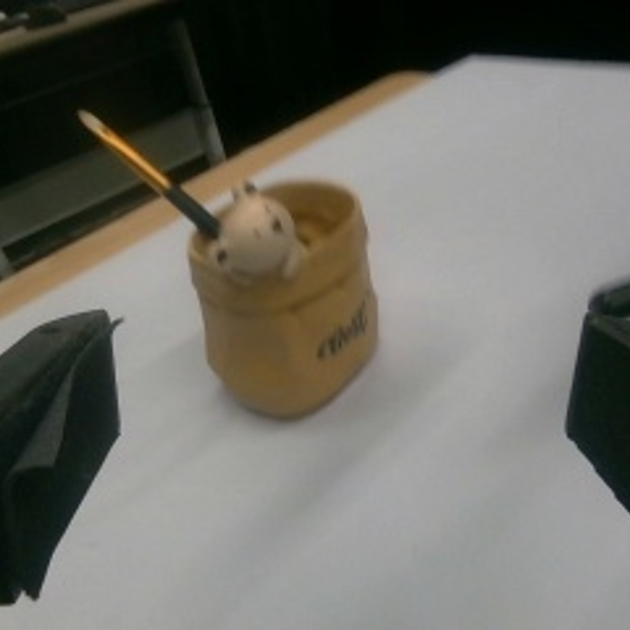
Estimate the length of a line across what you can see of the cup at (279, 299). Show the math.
Actual span: about 7.2 cm
Edges: (204, 310), (370, 287)
Span in pixels = sqrt((370 - 204)^2 + (310 - 287)^2) = 168 px
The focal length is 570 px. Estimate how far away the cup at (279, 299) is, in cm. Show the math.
Distance = focal length * actual span / span in pixels = 570 * 7.2 / 168 = 24.4 cm
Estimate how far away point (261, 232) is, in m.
0.195
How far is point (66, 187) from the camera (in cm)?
164.8
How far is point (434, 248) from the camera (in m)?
0.341
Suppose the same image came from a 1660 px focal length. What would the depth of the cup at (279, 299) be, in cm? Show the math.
Distance = focal length * actual span / span in pixels = 1660 * 7.2 / 168 = 71.1 cm
